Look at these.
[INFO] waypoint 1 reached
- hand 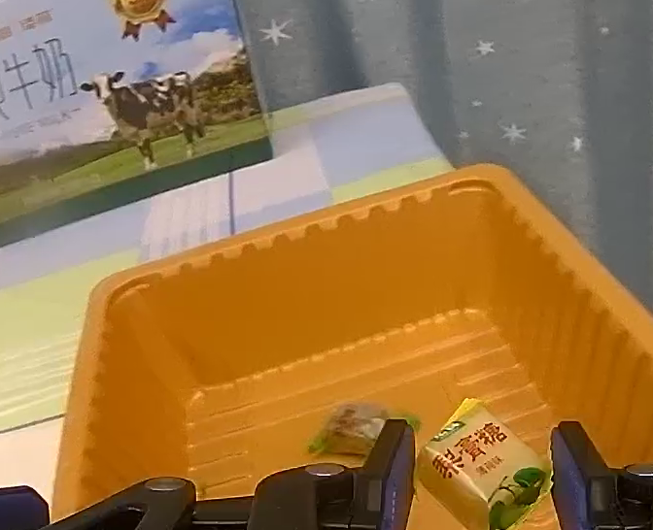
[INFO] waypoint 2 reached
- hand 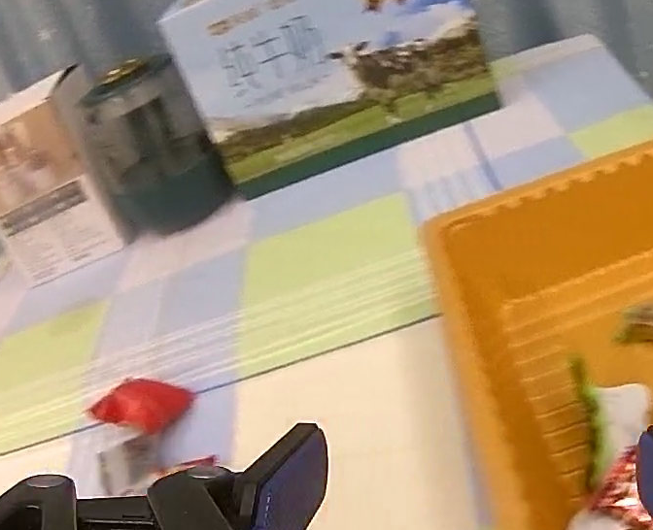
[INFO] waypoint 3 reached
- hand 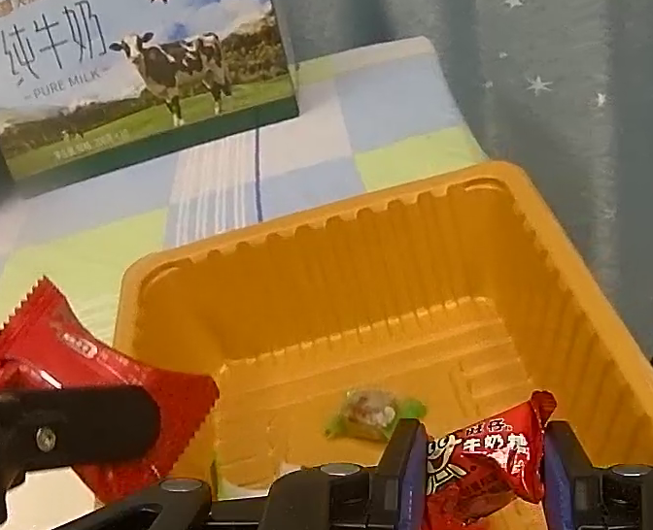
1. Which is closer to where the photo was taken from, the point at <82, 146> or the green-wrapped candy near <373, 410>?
the green-wrapped candy near <373, 410>
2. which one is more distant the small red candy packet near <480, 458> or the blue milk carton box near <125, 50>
the blue milk carton box
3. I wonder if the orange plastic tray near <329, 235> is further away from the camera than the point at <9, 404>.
yes
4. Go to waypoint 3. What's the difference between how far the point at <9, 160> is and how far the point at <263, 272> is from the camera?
~237 millimeters
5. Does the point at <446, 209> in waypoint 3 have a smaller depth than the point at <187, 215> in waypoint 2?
yes
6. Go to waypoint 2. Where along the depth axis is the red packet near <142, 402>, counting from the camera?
~486 millimeters
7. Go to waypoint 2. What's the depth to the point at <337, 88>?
~671 millimeters
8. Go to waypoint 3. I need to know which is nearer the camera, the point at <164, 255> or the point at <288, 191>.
the point at <164, 255>
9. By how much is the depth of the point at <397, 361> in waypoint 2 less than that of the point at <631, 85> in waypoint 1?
421 millimeters
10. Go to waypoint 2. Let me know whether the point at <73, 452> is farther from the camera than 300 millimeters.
yes
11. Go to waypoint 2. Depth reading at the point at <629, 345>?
~384 millimeters
